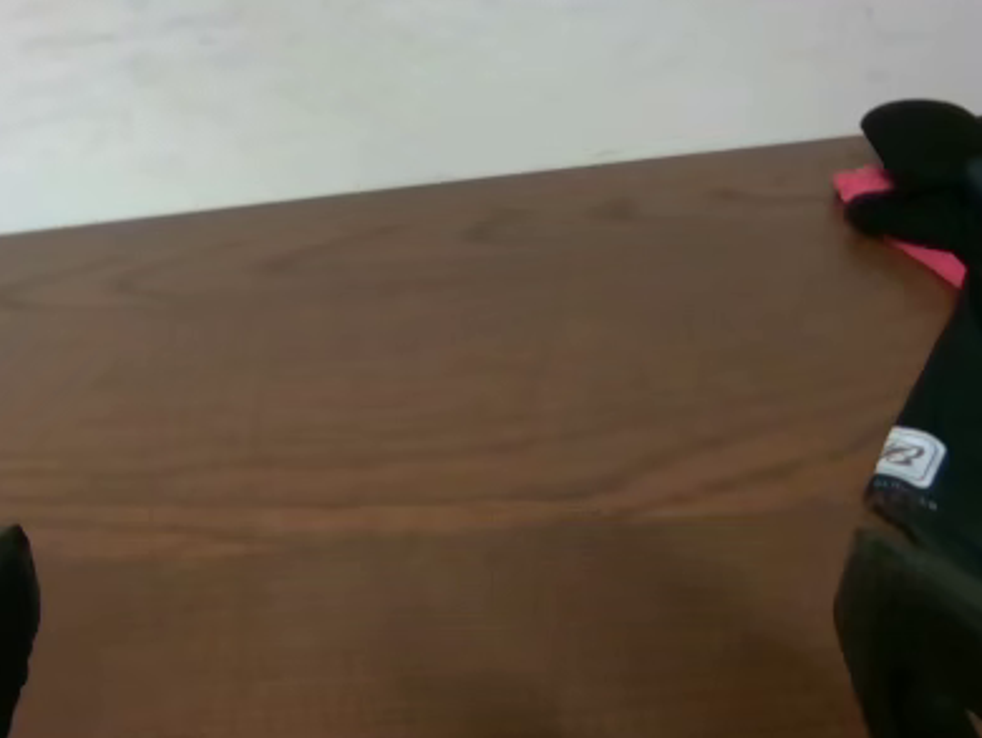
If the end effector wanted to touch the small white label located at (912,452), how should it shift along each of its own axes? right 18.7 centimetres / down 11.6 centimetres / forward 19.4 centimetres
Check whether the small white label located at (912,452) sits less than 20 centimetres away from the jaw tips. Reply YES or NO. NO
